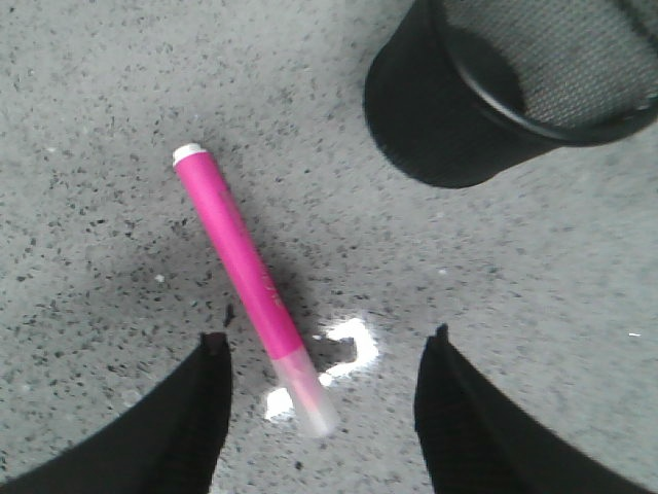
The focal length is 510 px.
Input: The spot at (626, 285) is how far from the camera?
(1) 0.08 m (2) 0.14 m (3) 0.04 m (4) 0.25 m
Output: 4
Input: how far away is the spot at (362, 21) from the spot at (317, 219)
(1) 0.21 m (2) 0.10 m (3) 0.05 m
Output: 2
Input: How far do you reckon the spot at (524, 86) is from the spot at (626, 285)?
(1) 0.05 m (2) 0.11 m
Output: 2
